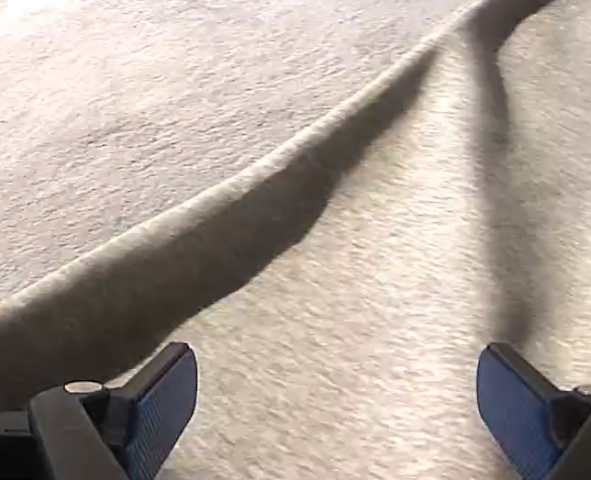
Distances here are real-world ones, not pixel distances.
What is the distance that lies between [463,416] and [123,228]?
200 millimetres

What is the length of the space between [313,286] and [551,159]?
0.553 feet

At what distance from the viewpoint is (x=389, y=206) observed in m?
0.346

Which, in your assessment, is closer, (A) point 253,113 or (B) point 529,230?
(B) point 529,230

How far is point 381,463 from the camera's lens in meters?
0.255

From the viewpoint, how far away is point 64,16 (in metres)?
0.532

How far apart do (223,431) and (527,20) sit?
1.254 feet

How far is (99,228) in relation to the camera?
359mm

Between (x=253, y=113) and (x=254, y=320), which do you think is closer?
(x=254, y=320)

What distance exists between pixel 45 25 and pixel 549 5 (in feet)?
1.360

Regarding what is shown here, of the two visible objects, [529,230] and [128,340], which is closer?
[128,340]

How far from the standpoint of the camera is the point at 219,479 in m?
0.256

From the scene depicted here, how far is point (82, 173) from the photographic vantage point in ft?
1.279

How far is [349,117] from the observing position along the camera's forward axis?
1.256ft

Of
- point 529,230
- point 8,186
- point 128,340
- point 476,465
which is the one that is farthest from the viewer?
point 8,186

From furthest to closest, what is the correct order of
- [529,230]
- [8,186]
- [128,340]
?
[8,186] → [529,230] → [128,340]

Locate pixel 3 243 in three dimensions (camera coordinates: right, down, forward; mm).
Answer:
(-161, 4, 353)

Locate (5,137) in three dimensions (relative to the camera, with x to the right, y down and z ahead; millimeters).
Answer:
(-192, -65, 419)

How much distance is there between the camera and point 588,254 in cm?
32.6

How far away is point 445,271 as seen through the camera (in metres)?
0.314

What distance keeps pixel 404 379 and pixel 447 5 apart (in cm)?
35.1

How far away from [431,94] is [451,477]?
0.237 metres

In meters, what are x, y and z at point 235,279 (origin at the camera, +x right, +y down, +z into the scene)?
(-0.028, 0.019, 0.319)
